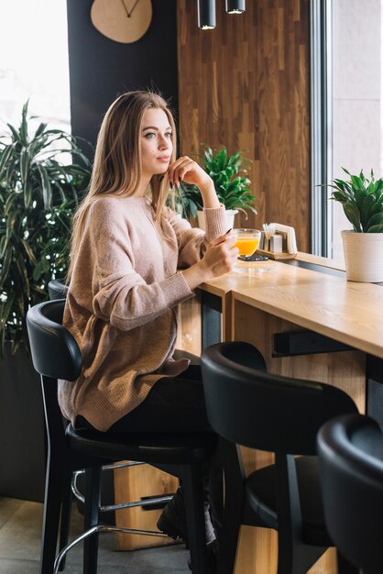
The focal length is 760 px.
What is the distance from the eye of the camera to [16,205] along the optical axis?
333 centimetres

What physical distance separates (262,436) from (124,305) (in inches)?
30.9

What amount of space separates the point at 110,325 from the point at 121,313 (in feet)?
0.36

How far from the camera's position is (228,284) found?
219 centimetres

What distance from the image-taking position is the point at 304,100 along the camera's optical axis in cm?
412

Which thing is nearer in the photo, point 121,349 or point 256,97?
point 121,349

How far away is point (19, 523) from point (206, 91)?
2.56 metres

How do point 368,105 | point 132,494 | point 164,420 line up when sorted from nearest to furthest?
point 164,420 → point 132,494 → point 368,105

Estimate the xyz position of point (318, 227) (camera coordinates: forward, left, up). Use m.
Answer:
(4.21, -0.70, 0.33)

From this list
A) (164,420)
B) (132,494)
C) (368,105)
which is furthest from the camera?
(368,105)

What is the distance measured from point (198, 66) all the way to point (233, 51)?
0.75 ft

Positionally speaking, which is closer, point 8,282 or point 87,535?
point 87,535

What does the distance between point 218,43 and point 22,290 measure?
6.30 ft

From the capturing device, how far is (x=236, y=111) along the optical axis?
14.2 feet

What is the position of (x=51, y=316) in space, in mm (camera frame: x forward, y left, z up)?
(2354, 432, -92)

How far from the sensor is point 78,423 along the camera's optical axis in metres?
2.10

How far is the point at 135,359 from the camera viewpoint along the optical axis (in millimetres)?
2189

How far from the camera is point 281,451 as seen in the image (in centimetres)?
137

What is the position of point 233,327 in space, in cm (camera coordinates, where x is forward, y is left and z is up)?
(213, -12, -11)

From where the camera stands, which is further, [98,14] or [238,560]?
[98,14]

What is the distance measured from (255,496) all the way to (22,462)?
2037 mm

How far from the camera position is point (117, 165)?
7.68 feet

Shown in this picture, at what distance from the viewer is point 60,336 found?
1972 millimetres
